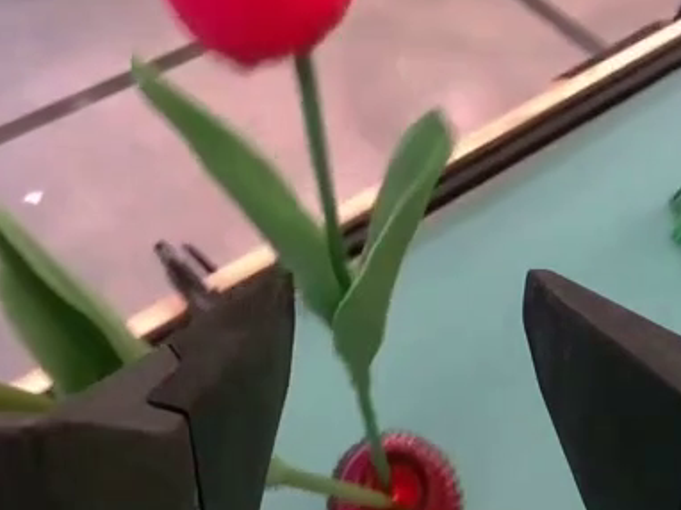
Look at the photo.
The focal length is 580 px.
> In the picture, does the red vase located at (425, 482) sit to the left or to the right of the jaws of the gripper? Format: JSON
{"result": "right"}
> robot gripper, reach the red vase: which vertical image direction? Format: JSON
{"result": "down"}
